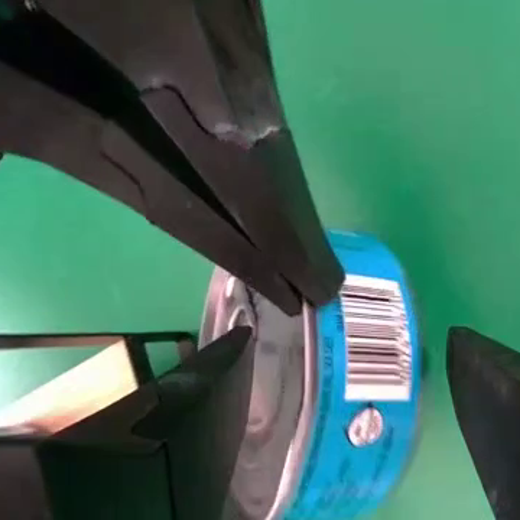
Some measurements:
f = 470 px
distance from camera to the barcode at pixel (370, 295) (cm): 11.3
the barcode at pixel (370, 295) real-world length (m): 0.029
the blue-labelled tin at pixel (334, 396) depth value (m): 0.104
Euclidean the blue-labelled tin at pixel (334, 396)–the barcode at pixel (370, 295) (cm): 2.5
